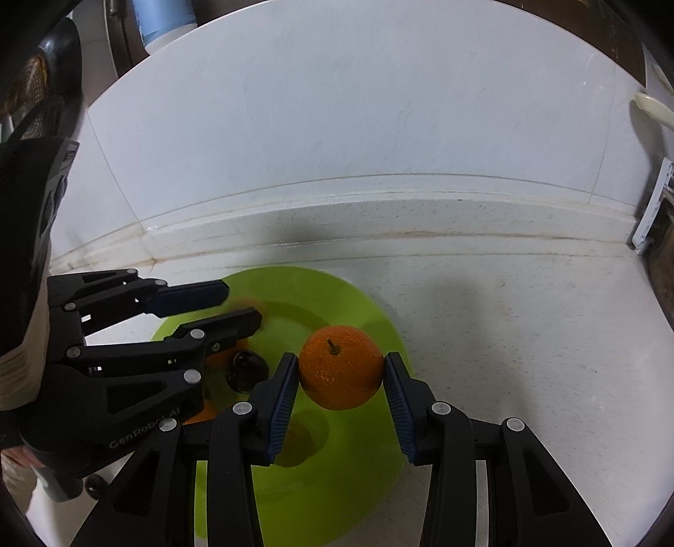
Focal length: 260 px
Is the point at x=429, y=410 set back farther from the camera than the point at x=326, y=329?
No.
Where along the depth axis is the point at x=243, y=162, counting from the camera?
214 mm.
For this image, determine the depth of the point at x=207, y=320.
118 mm.
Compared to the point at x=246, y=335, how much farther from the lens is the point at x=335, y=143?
57 mm.
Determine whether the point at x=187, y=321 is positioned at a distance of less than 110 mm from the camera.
No.
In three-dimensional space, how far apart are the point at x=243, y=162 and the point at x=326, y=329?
192 mm.
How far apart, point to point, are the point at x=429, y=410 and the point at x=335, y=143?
210 mm.
